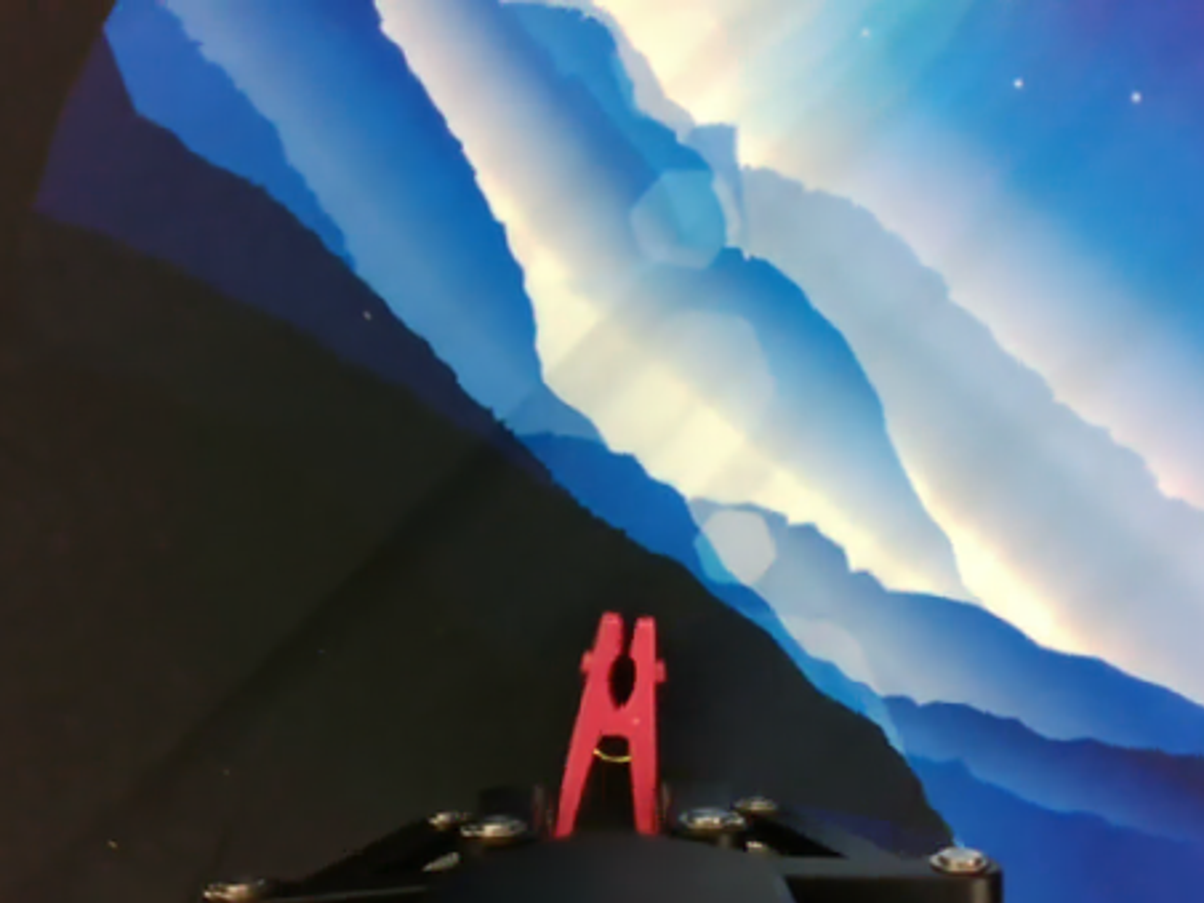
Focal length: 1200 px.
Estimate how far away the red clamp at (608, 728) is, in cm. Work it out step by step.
Real span: about 1.9 cm
Edges: (576, 724), (655, 736)
Span in pixels = sqrt((655 - 576)^2 + (736 - 724)^2) = 80 px
Distance from the camera = focal length * real span / span in pixels = 1200 * 1.9 / 80 = 28.5 cm
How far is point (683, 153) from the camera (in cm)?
30.4
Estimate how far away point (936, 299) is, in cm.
29.6
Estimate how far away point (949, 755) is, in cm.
28.4
